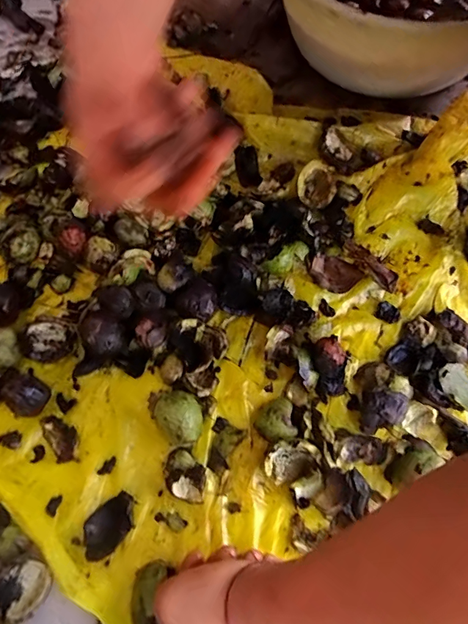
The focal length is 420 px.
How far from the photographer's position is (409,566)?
16.9 centimetres

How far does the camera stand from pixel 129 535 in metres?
0.37

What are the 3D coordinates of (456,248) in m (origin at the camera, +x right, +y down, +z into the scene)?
(0.241, -0.068, 0.458)

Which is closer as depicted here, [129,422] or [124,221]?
[129,422]

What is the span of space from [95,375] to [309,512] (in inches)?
9.41

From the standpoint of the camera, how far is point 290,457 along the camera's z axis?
387 millimetres

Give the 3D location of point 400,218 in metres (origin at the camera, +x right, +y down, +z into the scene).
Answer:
(0.190, -0.107, 0.482)

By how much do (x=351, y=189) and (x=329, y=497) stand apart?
334mm

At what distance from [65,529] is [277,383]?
230mm

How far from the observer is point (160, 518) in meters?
0.38

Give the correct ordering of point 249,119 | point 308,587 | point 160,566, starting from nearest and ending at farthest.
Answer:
1. point 308,587
2. point 160,566
3. point 249,119

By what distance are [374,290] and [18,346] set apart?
37.0 cm

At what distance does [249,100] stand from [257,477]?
17.90 inches

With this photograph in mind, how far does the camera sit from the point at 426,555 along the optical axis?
16.5cm

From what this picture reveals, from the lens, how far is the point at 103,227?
46.1cm

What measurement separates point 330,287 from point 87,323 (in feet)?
0.84

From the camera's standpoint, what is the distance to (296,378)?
0.42 m

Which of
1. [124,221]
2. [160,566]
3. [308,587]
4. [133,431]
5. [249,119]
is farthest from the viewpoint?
[249,119]

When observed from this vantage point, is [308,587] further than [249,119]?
No

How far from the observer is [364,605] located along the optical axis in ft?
0.59

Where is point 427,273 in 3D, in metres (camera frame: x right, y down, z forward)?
(0.204, -0.040, 0.447)

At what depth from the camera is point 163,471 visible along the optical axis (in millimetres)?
393
